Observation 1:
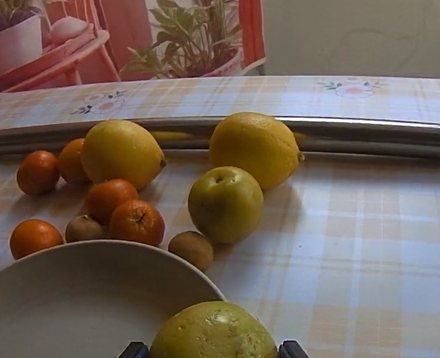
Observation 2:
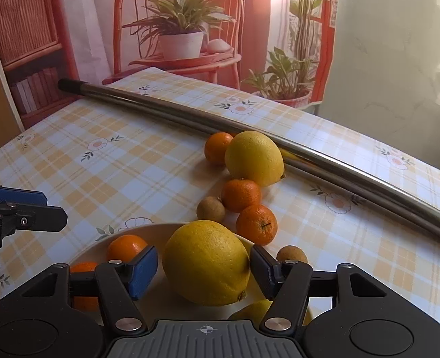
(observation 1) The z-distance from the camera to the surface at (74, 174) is 35.7 cm.
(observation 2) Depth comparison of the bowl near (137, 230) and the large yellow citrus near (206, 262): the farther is the bowl.
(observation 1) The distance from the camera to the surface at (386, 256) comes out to 25.6 cm.
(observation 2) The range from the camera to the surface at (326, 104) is 122.6 cm.
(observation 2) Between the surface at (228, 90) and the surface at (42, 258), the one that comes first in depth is the surface at (42, 258).
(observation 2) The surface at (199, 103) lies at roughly 42.3 cm from the camera.
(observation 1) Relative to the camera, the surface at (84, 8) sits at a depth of 86.2 cm.
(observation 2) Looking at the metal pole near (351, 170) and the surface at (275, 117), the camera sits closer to the metal pole near (351, 170).
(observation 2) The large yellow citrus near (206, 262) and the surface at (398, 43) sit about 131.5 cm from each other.
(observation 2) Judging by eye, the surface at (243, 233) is 20.3 cm from the camera.
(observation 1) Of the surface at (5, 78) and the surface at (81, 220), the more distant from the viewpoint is the surface at (5, 78).
